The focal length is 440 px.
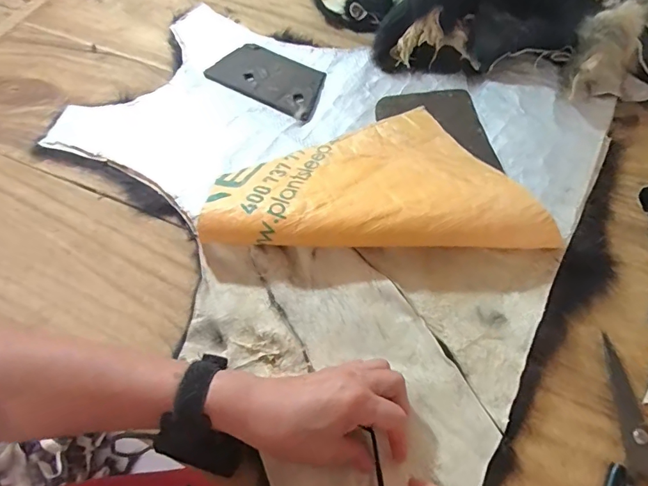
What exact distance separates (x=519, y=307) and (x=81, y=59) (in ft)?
2.29

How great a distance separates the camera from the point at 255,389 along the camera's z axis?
344 millimetres

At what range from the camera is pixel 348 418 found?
333mm

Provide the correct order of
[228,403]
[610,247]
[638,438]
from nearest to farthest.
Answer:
[228,403], [638,438], [610,247]

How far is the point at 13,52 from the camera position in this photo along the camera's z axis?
0.68m

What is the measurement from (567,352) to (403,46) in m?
0.43

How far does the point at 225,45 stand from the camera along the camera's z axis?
2.195ft

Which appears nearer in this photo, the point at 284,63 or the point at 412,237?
the point at 412,237

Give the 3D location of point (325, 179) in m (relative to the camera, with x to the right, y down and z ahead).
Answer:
(0.002, -0.071, 0.495)

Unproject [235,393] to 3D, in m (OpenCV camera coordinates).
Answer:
(-0.067, 0.114, 0.336)

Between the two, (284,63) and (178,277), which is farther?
(284,63)

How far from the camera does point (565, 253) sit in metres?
0.46

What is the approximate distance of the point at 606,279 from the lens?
44.5 centimetres

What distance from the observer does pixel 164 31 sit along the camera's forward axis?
707 mm

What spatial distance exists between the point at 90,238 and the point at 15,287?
91 mm

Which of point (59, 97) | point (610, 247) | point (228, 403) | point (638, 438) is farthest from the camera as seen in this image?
point (59, 97)

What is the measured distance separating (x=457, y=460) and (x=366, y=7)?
63.2cm

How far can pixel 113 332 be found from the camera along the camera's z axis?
457mm

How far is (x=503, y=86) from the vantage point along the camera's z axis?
1.921ft

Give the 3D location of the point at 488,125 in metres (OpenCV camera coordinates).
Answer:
(0.209, -0.150, 0.560)

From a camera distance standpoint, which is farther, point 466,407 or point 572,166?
point 572,166

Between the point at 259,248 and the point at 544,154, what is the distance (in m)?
0.35

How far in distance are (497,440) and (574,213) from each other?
263mm
